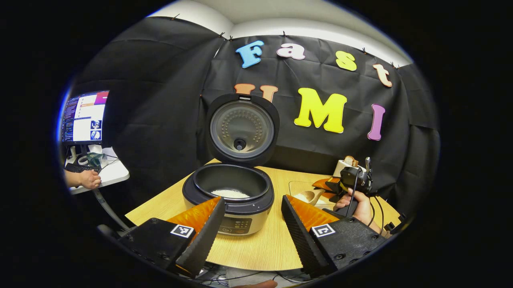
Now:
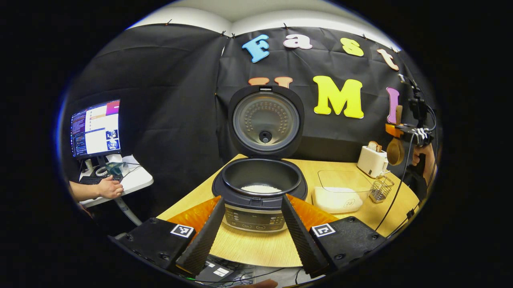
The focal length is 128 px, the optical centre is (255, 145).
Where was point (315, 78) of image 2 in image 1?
[300, 90]
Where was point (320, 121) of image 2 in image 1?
[299, 133]
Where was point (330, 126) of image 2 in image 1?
[308, 138]
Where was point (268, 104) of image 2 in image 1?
[246, 113]
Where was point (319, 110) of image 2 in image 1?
[299, 122]
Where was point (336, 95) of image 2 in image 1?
[318, 108]
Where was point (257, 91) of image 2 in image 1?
[237, 99]
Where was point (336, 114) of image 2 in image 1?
[315, 127]
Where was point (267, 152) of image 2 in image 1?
[239, 159]
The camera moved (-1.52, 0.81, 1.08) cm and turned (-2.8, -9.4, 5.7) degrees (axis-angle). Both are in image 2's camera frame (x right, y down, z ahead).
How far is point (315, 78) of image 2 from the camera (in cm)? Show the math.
In image 1: (300, 90)
Lens distortion: too large to triangulate
Depth by eye ≈ 62.4 cm
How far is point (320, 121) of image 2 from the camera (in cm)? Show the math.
In image 1: (299, 133)
Lens distortion: too large to triangulate
Depth by eye ≈ 68.2 cm
